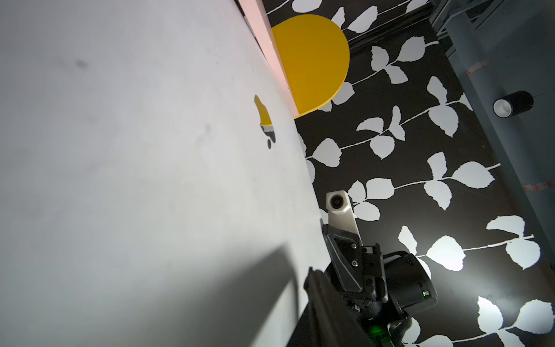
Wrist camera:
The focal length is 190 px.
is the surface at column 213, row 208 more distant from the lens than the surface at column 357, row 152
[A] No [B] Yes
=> [A] No
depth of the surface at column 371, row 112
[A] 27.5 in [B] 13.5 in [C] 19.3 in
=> [A] 27.5 in
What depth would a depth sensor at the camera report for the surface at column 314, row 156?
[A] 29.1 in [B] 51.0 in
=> [A] 29.1 in
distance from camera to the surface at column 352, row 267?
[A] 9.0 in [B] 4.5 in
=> [A] 9.0 in
